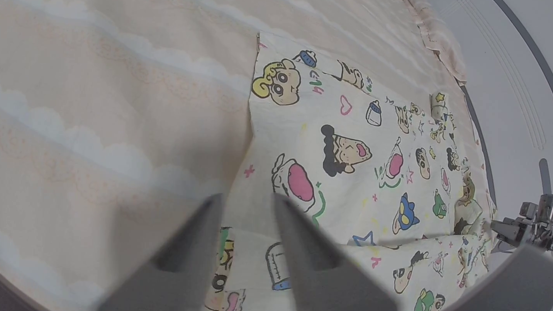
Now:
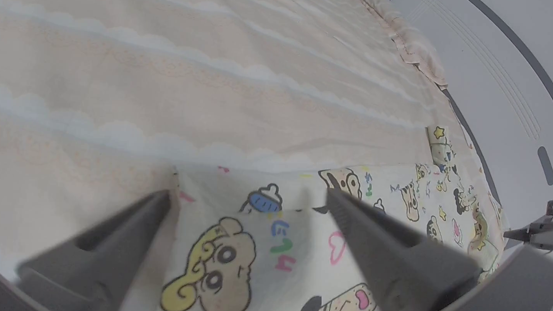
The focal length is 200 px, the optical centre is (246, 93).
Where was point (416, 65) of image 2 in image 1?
[436, 53]
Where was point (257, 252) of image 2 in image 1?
[299, 80]
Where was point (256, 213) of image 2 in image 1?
[299, 62]
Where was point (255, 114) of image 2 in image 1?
[301, 23]
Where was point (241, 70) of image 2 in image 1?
[294, 1]
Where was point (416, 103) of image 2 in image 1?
[426, 76]
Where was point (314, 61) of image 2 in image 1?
[341, 12]
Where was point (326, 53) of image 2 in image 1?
[352, 12]
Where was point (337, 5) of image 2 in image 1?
out of view
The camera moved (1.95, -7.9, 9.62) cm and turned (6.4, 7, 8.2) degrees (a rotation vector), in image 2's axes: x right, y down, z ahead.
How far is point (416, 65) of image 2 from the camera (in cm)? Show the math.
Same point in image 1: (436, 53)
Lens distortion: too large to triangulate
Depth ≈ 58.2 cm
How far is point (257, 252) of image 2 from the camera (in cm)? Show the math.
Same point in image 1: (299, 80)
Lens distortion: too large to triangulate
Depth ≈ 8.6 cm
